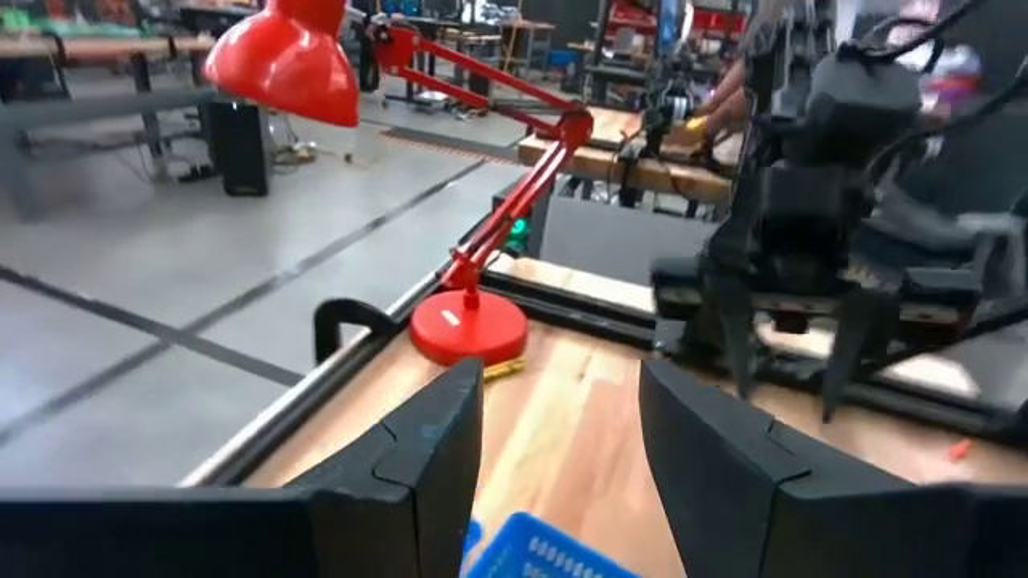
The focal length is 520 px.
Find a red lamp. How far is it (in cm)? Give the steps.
Pixel: (277, 61)
Endpoints: (206, 63), (347, 63)
Size in pixels = 347 - 206 = 141 px
Actual size ≈ 10.3 cm
Depth = focal length · actual size / size in pixels = 520 · 10.3 / 141 = 38.0 cm
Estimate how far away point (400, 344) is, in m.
0.632
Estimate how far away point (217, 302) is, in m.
2.240
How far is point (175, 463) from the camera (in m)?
1.475
